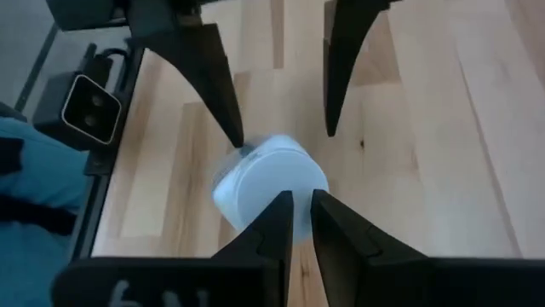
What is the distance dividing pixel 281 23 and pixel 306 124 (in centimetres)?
11.2

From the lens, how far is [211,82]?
0.467 feet

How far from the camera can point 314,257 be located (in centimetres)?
16.8

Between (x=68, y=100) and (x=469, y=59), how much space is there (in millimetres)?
292

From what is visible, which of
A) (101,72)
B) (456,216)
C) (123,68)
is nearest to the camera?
(456,216)

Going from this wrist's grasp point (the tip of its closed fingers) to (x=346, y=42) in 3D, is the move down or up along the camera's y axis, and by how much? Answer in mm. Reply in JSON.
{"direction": "up", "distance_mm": 71}

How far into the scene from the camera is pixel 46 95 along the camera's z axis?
0.193 metres

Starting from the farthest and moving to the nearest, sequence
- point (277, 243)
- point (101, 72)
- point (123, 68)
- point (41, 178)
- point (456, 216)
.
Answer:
point (41, 178), point (123, 68), point (101, 72), point (456, 216), point (277, 243)

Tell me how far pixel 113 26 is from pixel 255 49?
141 millimetres

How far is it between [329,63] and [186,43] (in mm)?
68

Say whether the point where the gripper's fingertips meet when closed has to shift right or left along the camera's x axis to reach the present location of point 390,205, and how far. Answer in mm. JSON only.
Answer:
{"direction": "right", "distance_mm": 61}

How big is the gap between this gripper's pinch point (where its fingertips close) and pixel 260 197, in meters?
0.017

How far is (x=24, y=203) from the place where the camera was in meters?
0.579

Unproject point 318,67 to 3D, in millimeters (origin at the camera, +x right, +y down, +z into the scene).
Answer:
(35, -73, 227)

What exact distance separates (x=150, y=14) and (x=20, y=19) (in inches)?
99.80

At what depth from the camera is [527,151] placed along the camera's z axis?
0.170 m

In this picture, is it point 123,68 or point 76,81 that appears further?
point 123,68

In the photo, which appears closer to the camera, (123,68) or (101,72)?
(101,72)

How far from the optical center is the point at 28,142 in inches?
22.47

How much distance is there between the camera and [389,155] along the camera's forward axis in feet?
0.608

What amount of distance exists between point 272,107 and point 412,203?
0.120 m

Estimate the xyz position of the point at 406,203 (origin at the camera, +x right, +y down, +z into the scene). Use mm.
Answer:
(82, 29, 171)

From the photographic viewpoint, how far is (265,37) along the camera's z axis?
0.251 m

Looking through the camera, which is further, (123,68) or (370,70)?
(123,68)

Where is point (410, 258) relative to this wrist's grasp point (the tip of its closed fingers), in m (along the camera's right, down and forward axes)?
(0.017, 0.003, -0.053)

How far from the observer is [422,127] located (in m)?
0.189

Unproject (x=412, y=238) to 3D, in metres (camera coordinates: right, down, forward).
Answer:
(0.081, 0.049, 0.162)
